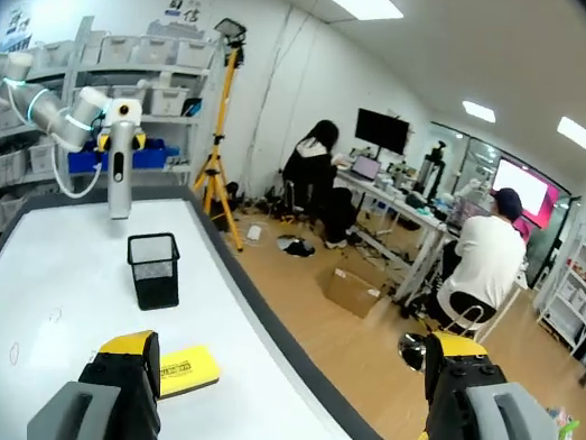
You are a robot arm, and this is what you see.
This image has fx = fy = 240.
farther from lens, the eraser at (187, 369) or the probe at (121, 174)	the probe
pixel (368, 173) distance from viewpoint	2.15 m
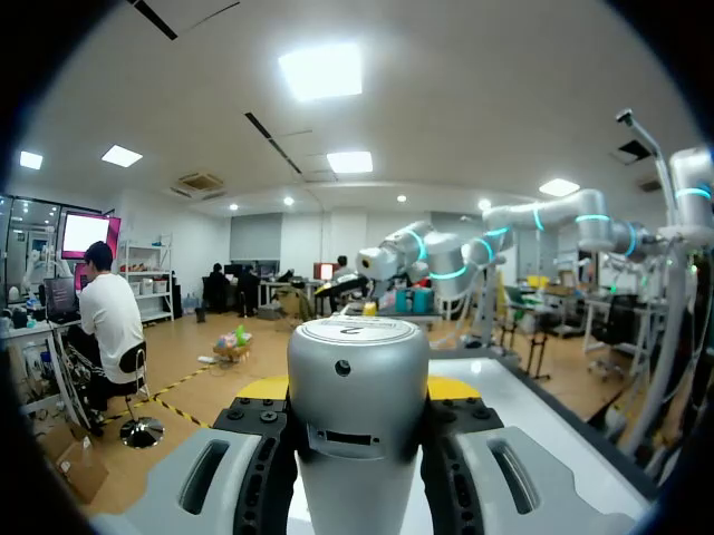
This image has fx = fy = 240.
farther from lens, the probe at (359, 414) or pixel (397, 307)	pixel (397, 307)
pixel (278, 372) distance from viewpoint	2.17 m
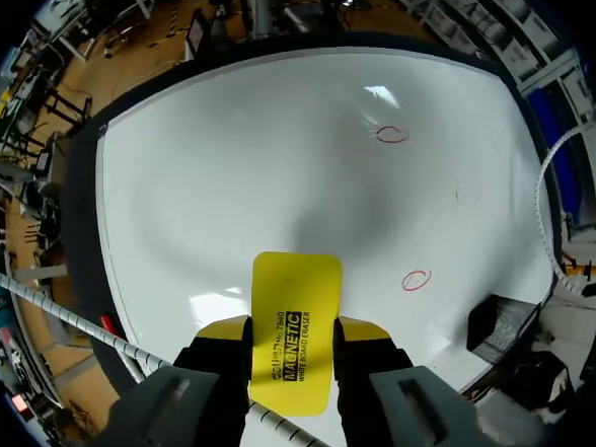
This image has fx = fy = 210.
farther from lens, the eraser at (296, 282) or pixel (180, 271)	pixel (180, 271)
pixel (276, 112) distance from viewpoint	0.21 m
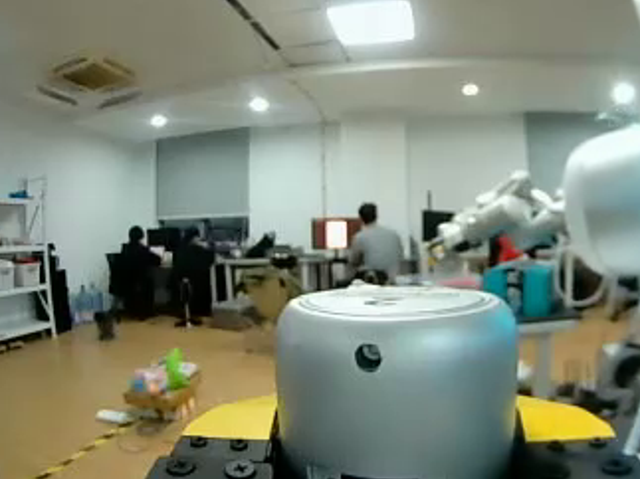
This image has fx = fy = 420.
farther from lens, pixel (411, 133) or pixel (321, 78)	pixel (411, 133)
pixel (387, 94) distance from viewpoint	4.24 m
